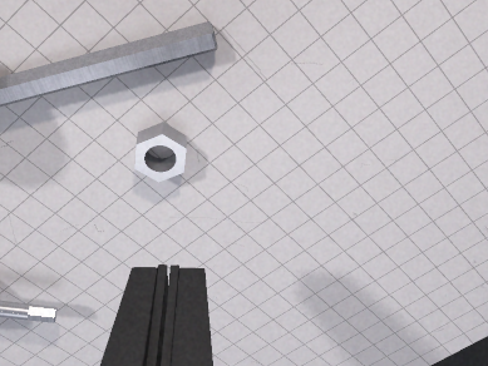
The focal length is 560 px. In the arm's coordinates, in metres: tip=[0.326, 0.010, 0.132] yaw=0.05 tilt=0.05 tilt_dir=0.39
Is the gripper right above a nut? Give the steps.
Nut: at (161, 164)
Spot straight below the gripper: (174, 149)
Gap right in the picture ≈ -0.004 m
Gap up in the picture ≈ -0.004 m
Picture right, in the arm's axes = (cos(yaw), sin(yaw)) = (cos(0.05), sin(0.05)) = (0.999, 0.050)
Picture up, in the arm's axes = (-sin(yaw), cos(yaw)) = (-0.050, 0.999)
Move = gap right × picture right + gap up × picture up = -0.004 × (0.999, 0.050) + (-0.004) × (-0.050, 0.999) = (-0.004, -0.004) m
New position = tip + move = (0.326, 0.010) + (-0.004, -0.004) = (0.322, 0.006) m
Distance to move = √((-0.004)² + (-0.004)²) = 0.006 m
Lined up (within 0.02 m)? 0.006 < 0.02, so yes
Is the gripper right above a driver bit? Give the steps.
Driver bit: at (98, 65)
Spot straight below the gripper: (174, 149)
Gap right in the picture ≈ -0.021 m
Gap up in the picture ≈ 0.034 m
Picture right, in the arm's axes = (cos(yaw), sin(yaw)) = (cos(0.05), sin(0.05)) = (0.999, 0.050)
Picture up, in the arm's axes = (-sin(yaw), cos(yaw)) = (-0.050, 0.999)
Move = gap right × picture right + gap up × picture up = -0.021 × (0.999, 0.050) + 0.034 × (-0.050, 0.999) = (-0.023, 0.033) m
New position = tip + move = (0.326, 0.010) + (-0.023, 0.033) = (0.303, 0.043) m
Distance to move = √((-0.023)² + 0.033²) = 0.040 m
Lined up (within 0.02 m)? 0.040 ≥ 0.02, so no
